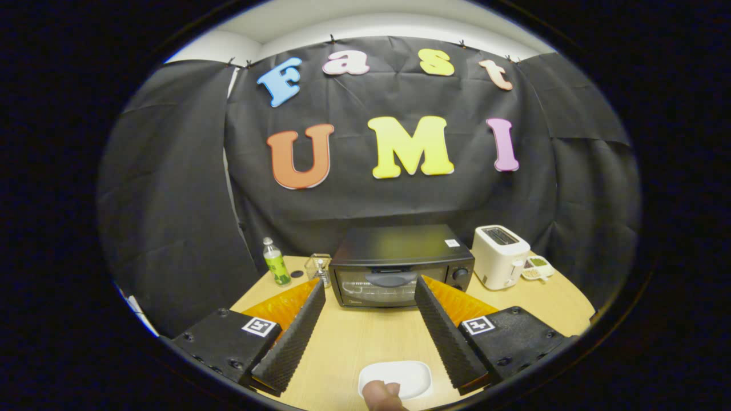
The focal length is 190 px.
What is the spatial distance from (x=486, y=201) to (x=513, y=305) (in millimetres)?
541

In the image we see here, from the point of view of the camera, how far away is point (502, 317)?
0.202 ft

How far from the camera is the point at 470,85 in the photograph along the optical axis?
0.635m

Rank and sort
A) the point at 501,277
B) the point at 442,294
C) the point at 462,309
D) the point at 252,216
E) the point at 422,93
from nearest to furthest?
the point at 462,309, the point at 442,294, the point at 501,277, the point at 422,93, the point at 252,216

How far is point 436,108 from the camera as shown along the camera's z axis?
690 millimetres

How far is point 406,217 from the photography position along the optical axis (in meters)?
0.737

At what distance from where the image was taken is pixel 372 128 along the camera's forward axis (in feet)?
2.373

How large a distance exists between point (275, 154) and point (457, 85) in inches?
38.43

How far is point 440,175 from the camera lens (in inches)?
28.62

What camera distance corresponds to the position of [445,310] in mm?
90

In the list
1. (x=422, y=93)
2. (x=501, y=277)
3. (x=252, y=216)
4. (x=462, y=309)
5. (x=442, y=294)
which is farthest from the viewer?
(x=252, y=216)

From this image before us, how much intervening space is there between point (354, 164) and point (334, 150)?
0.113 meters

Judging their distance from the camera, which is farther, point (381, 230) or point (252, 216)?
point (252, 216)

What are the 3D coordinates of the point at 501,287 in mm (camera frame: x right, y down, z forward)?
(389, 254, 413)

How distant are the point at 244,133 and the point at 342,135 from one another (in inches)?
19.89

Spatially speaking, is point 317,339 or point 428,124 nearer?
point 317,339

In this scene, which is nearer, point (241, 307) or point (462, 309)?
point (462, 309)

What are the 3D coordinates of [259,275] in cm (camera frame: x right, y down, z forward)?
(-60.8, 39.4, 84.8)

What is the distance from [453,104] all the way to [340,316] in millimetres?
1054

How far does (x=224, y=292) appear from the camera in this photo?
1.930ft

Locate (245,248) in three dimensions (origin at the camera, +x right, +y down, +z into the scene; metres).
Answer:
(-0.635, 0.208, 0.790)

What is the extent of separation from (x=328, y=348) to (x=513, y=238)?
1.949ft

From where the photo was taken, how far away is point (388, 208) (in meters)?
0.738
